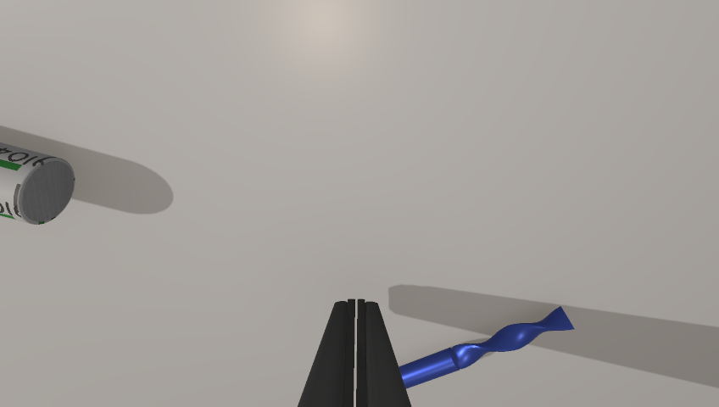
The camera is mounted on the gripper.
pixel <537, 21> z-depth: 3.0 inches
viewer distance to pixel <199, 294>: 4.7 inches
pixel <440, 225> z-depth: 4.1 inches
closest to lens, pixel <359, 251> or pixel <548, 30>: pixel <548, 30>
